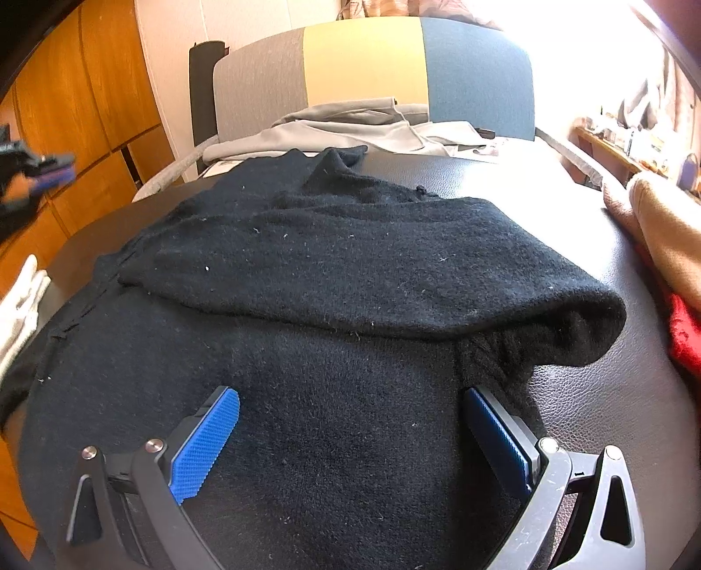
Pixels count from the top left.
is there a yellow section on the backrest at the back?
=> Yes, in the middle.
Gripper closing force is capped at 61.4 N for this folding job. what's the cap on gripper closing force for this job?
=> The closing force is capped at 61.4 N.
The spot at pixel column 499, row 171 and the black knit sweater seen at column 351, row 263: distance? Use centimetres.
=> About 27 centimetres apart.
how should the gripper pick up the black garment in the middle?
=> Pinch a raised fold of the fabric gently and lift slowly so it doesn't snag or drag other things along.
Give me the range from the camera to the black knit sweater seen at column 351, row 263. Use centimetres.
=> Roughly 16 centimetres from the viewpoint.
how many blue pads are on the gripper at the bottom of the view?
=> There are two blue pads, one on each finger.
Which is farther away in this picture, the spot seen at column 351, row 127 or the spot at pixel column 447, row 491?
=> The spot seen at column 351, row 127 sits farther back.
